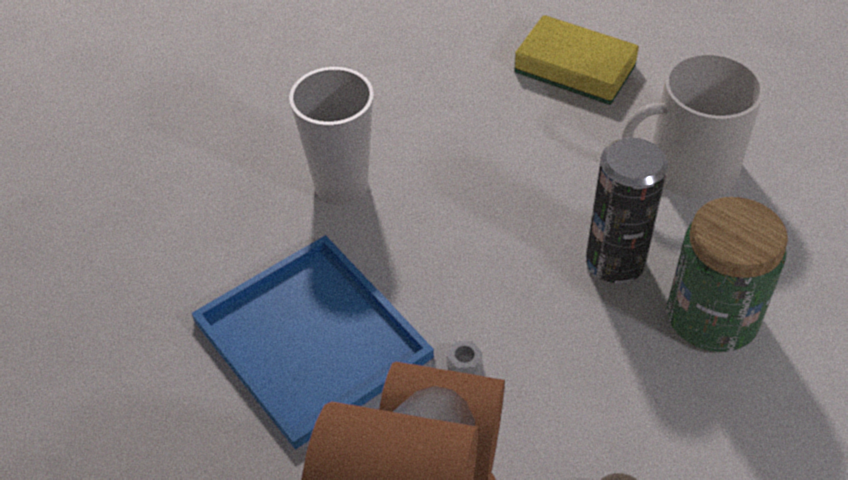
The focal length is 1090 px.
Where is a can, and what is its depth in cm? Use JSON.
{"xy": [625, 209], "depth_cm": 86.7}
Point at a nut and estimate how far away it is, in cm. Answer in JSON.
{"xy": [464, 350], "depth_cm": 89.8}
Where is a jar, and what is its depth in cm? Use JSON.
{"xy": [727, 273], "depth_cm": 82.1}
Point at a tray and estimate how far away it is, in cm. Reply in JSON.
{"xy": [310, 337], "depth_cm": 91.3}
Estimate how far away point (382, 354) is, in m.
0.90
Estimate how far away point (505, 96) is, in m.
1.10
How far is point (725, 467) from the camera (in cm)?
83.3
